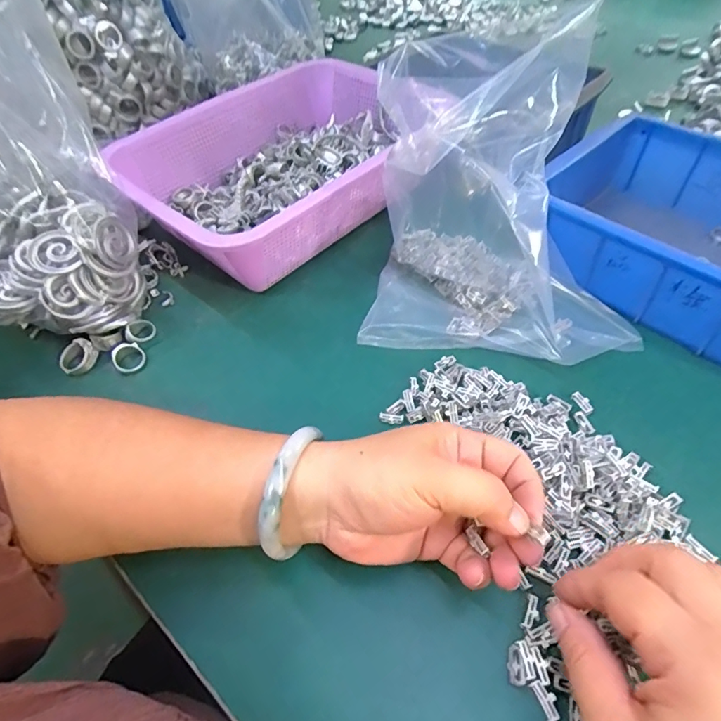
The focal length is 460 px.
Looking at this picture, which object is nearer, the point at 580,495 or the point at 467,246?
the point at 580,495

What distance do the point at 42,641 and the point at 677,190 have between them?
0.591m

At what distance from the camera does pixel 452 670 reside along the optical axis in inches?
9.04

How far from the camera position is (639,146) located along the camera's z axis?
0.435 meters

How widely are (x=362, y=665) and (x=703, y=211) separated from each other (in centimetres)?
47.1

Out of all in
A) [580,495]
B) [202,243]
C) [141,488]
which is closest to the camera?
[141,488]

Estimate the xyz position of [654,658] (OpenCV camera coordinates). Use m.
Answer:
(0.103, 0.104, 0.162)

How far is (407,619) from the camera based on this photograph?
0.242 metres

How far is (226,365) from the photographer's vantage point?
14.22 inches

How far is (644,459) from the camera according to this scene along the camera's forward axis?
11.43 inches

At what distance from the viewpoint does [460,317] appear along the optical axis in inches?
14.74

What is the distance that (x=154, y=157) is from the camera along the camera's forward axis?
442 millimetres

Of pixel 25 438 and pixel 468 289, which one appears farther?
pixel 468 289

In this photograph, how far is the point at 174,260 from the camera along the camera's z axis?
1.425 feet

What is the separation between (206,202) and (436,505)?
0.385 metres

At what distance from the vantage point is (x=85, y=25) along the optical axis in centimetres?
46.9

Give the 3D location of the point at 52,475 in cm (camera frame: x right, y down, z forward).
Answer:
(-15.2, 5.7, 23.0)

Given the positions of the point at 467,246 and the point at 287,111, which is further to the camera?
the point at 287,111

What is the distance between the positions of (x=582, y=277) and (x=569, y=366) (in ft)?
0.285

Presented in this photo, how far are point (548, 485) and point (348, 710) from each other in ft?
0.516

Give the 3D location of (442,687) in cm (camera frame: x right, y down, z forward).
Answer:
(4.0, 15.9, 22.6)

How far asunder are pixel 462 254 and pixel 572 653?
28.9cm

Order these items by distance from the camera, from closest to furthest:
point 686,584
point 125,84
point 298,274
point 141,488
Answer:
point 686,584 < point 141,488 < point 298,274 < point 125,84
